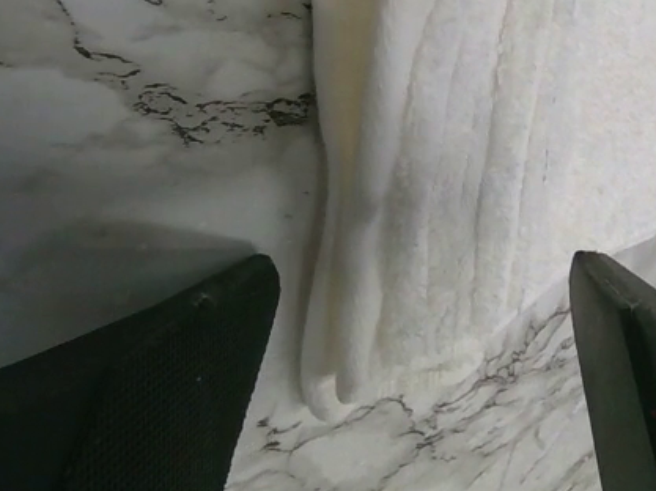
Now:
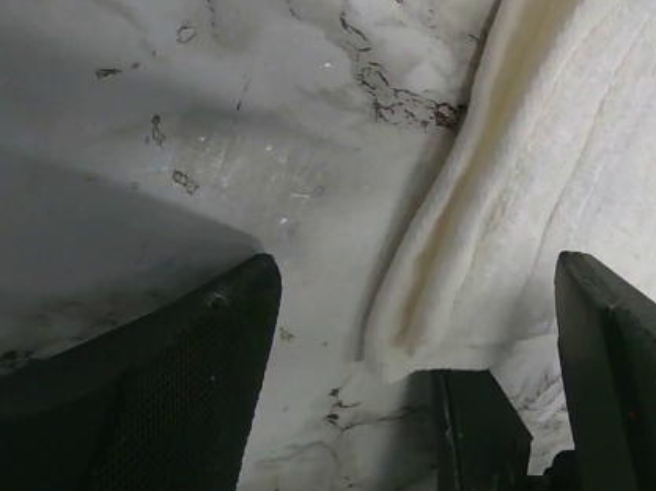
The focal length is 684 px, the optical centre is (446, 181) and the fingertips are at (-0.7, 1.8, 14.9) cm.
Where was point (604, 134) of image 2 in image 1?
[511, 109]
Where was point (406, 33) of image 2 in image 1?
[186, 38]
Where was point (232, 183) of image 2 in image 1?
[10, 272]
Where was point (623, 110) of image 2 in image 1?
[527, 75]
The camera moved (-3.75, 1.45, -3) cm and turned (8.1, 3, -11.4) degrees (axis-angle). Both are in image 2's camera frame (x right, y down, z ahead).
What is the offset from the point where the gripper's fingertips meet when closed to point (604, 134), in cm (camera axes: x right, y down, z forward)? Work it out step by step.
Match in image 1: (511, 109)
Lens distortion: small
Without the rotation = (511, 109) rotated by (-8.1, -3, 11.4) degrees = (478, 216)
Disparity in x = 478 - 604 = -126 px
Pixels from centre = 478 - 446 = 32 px
Depth = (focal length × move right - pixels from centre × move ahead) / disparity = (684 × (-3.75) - 32 × (-3)) / (-126) = (-2565 - (-96)) / (-126) = -2469 / (-126) = 19.6 cm
Right of the camera = (x - centre x) × depth / focal length = (604 - 446) × 19.6 / 684 = 4.5 cm
Down from the camera = (y - centre y) × depth / focal length = (134 - 181) × 19.6 / 684 = -1.3 cm
Offset = (right, down, depth) - fingertips = (4.5, -1.3, 19.6) - (-0.7, 1.8, 14.9) = (5.2, -3.1, 4.7) cm
Between the fingers? no
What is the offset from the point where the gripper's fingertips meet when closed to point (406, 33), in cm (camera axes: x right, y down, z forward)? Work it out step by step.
Match in image 1: (186, 38)
Lens distortion: small
Without the rotation = (186, 38) rotated by (-8.1, -3, 11.4) degrees = (175, 83)
Disparity in x = 175 - 406 = -231 px
Pixels from centre = 175 - 446 = -271 px
Depth = (focal length × move right - pixels from centre × move ahead) / disparity = (684 × (-3.75) - (-271) × (-3)) / (-231) = (-2565 - 813) / (-231) = -3378 / (-231) = 14.6 cm
Right of the camera = (x - centre x) × depth / focal length = (406 - 446) × 14.6 / 684 = -0.9 cm
Down from the camera = (y - centre y) × depth / focal length = (33 - 181) × 14.6 / 684 = -3.2 cm
Offset = (right, down, depth) - fingertips = (-0.9, -3.2, 14.6) - (-0.7, 1.8, 14.9) = (-0.2, -5.0, -0.3) cm
Between the fingers? no
